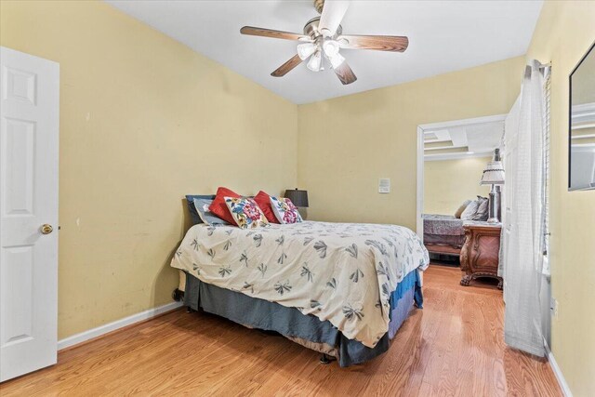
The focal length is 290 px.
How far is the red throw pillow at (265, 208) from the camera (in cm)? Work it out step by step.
Edge pixels: (258, 192), (278, 223)
Physical size: about 41.2 cm
Apparent size = sqrt((278 - 258)^2 + (223 - 192)^2) = 37 px
Depth = focal length * physical size / apparent size = 290 * 41.2 / 37 = 322.9 cm
